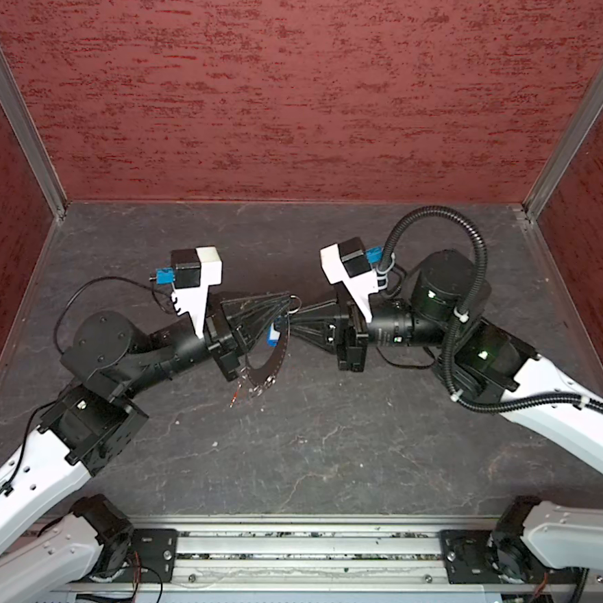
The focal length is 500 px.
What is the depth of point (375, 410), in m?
0.913
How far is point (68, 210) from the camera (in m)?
1.252
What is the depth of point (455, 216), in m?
0.429
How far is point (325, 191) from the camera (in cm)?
124.4
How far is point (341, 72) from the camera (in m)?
0.989
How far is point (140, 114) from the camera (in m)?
1.069
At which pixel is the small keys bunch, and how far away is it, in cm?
(292, 375), 95.2 cm
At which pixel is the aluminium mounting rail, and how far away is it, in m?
(244, 554), 0.770 m
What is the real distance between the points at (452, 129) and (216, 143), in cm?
52.9
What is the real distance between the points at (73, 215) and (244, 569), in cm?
86.3
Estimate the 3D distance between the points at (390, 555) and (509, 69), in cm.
91.0
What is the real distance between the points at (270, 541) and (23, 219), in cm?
83.9
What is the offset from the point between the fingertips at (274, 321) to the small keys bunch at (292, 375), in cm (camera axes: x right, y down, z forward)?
3.5, 15.5, 36.6
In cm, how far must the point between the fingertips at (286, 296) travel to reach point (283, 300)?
0.7
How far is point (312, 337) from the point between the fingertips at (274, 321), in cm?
4.8
